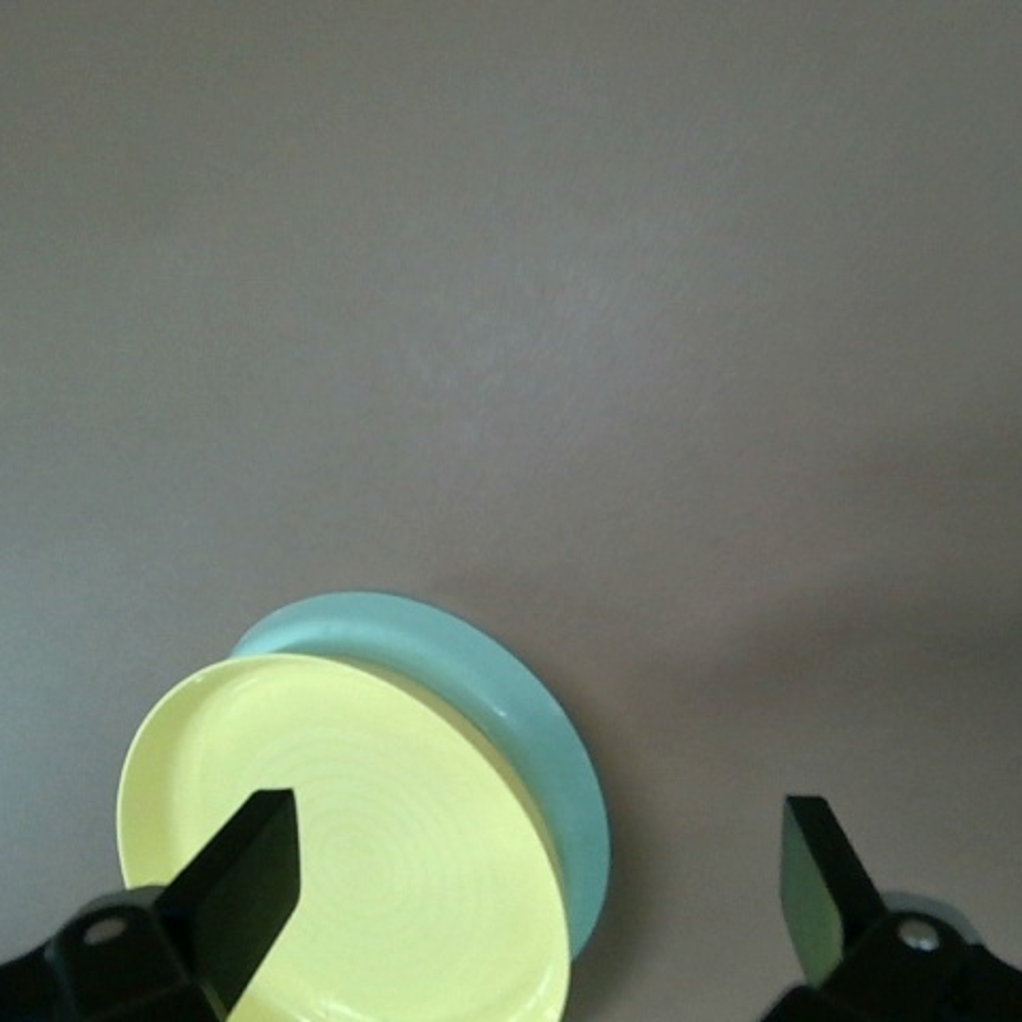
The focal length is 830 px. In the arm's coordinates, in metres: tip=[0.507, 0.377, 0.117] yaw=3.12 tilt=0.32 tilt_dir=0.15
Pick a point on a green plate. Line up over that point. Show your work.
Green plate: pixel (548, 735)
Going straight down, the gripper lands at: (678, 636)
Gap right in the image ≈ -0.042 m
Gap up in the image ≈ -0.035 m
Image right, in the arm's axes = (cos(yaw), sin(yaw)) = (cos(3.12), sin(3.12)) = (-1.000, 0.022)
Image up, in the arm's axes = (-sin(yaw), cos(yaw)) = (-0.022, -1.000)
Move = gap right × image right + gap up × image up = -0.042 × (-1.000, 0.022) + (-0.035) × (-0.022, -1.000) = (0.043, 0.034) m
New position = tip + move = (0.507, 0.377) + (0.043, 0.034) = (0.550, 0.411) m
Distance to move = √(0.043² + 0.034²) = 0.055 m
Already lined up (within 0.02 m)? 0.055 ≥ 0.02, so no
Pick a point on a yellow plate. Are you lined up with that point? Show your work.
Yellow plate: pixel (375, 850)
Going straight down, the gripper lands at: (678, 636)
Gap right in the image ≈ -0.108 m
Gap up in the image ≈ -0.086 m
Image right, in the arm's axes = (cos(yaw), sin(yaw)) = (cos(3.12), sin(3.12)) = (-1.000, 0.022)
Image up, in the arm's axes = (-sin(yaw), cos(yaw)) = (-0.022, -1.000)
Move = gap right × image right + gap up × image up = -0.108 × (-1.000, 0.022) + (-0.086) × (-0.022, -1.000) = (0.110, 0.084) m
New position = tip + move = (0.507, 0.377) + (0.110, 0.084) = (0.617, 0.461) m
Distance to move = √(0.110² + 0.084²) = 0.138 m
Lined up (within 0.02 m)? 0.138 ≥ 0.02, so no
